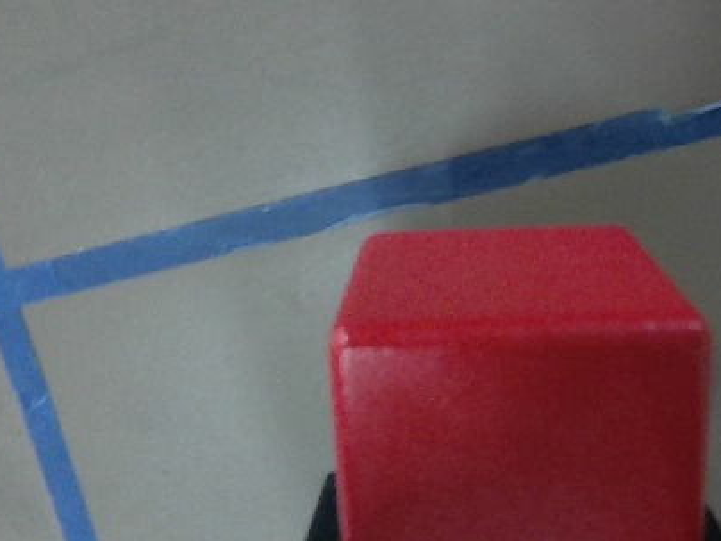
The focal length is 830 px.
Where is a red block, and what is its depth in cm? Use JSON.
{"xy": [518, 370], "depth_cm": 11.1}
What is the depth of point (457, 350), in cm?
11.1
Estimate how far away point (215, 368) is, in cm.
21.7
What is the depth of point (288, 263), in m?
0.207
